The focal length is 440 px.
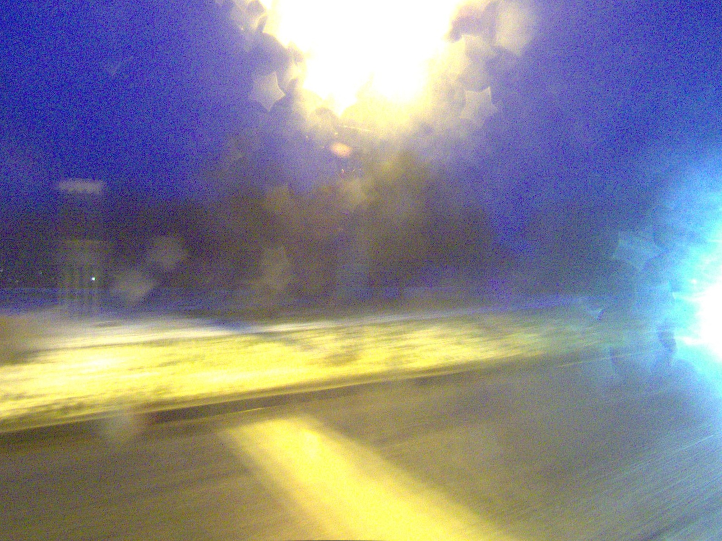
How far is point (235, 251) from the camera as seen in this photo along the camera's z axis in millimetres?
16826

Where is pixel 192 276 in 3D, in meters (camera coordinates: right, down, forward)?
(-26.32, 0.87, 67.95)

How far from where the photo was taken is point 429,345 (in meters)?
9.13

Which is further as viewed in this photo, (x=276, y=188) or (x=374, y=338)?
(x=276, y=188)

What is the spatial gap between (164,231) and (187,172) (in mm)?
7234

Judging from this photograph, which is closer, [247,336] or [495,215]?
[247,336]

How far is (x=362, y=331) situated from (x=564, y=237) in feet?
114

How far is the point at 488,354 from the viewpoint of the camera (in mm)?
8237

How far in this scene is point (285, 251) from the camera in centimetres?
3647

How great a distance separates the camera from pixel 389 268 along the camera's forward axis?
30.1m

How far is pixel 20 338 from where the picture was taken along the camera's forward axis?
20.8 ft

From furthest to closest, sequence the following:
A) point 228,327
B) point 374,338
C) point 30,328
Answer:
point 228,327, point 374,338, point 30,328

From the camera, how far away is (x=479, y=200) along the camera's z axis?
29.7 metres

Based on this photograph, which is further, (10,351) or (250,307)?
(250,307)

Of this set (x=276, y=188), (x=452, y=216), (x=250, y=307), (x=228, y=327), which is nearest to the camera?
(x=228, y=327)

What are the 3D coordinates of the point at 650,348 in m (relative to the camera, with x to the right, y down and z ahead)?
(6.43, 1.67, 10.26)

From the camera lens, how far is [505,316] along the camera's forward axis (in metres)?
16.5

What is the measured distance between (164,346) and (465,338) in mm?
6690

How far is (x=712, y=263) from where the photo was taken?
6907cm

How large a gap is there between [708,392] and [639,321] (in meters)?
10.4

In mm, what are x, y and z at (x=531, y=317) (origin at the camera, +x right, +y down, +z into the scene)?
(6414, 1700, 17158)

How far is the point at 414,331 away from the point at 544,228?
1464 inches

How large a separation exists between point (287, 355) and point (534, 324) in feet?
29.6
